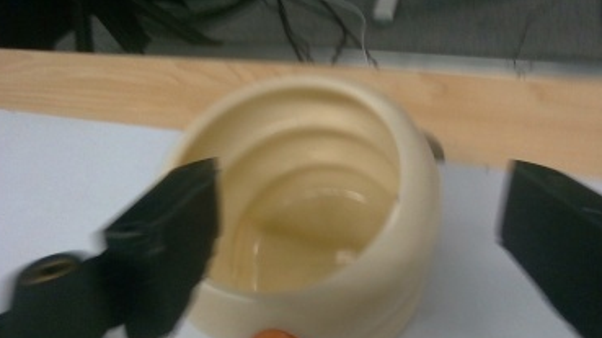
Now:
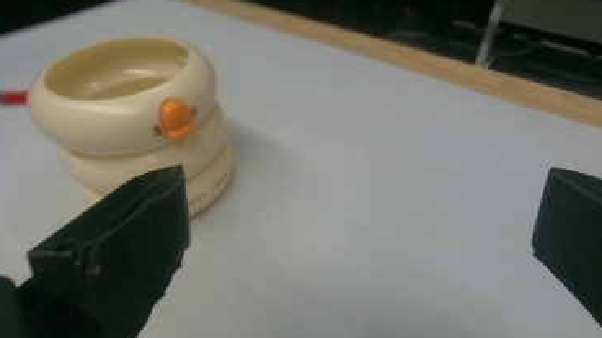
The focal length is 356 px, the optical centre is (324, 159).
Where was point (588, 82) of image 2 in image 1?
out of view
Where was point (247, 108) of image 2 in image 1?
out of view
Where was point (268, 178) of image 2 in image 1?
out of view
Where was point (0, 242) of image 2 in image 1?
out of view
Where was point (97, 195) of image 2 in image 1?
out of view
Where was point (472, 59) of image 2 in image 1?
out of view
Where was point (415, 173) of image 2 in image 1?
out of view
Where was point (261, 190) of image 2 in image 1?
out of view
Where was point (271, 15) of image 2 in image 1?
[80, 67]
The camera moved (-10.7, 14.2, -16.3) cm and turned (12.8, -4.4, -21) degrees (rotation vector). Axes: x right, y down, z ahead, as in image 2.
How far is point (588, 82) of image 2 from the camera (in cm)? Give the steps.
Match in image 1: out of view, so can't triangulate
Depth ≈ 163.5 cm
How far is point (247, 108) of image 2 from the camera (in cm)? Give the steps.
Match in image 1: out of view, so can't triangulate
Depth ≈ 34.6 cm
